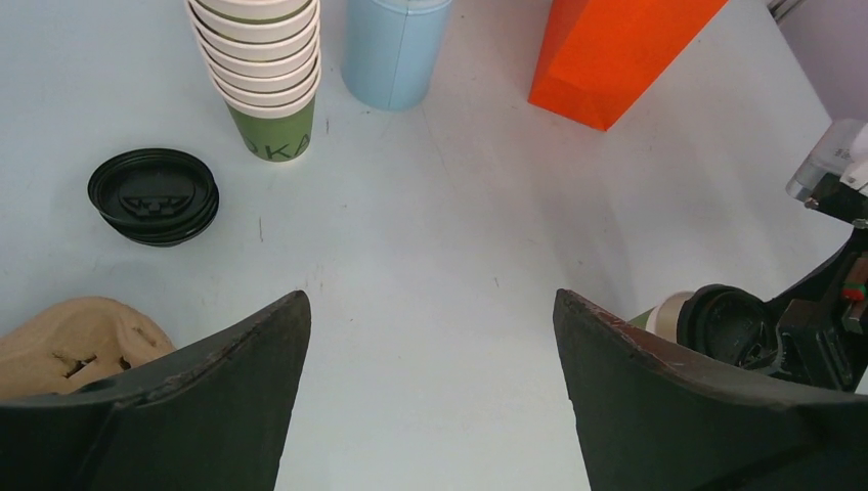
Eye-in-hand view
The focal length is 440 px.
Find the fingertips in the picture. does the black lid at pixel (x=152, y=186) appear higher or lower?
higher

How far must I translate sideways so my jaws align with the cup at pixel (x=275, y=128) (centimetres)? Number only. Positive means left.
+13.7

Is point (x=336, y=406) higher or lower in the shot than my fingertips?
lower

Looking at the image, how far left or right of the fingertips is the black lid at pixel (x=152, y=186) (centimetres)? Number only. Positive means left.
+24.8

